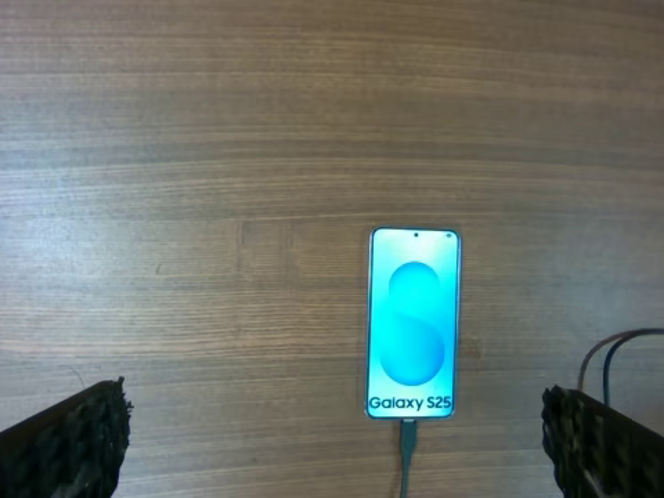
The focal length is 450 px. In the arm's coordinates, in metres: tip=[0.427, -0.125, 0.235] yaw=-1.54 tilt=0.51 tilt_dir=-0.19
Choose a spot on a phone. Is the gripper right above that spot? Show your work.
Phone: pixel (414, 253)
Spot straight below the gripper: (303, 307)
Offset right in the image: about 0.084 m
Offset up in the image: about 0.042 m
Image right, in the arm's axes = (cos(yaw), sin(yaw)) = (cos(-1.54), sin(-1.54)) = (0.031, -1.000)
Image up, in the arm's axes = (-sin(yaw), cos(yaw)) = (1.000, 0.031)
Move = offset right * image right + offset up * image up = 0.084 * (0.031, -1.000) + 0.042 * (1.000, 0.031) = (0.045, -0.083) m
New position = tip + move = (0.427, -0.125) + (0.045, -0.083) = (0.472, -0.208) m
Length of the move = sqrt(0.045^2 + (-0.083)^2) = 0.094 m
Lined up (within 0.02 m)? 0.094 >= 0.02, so no
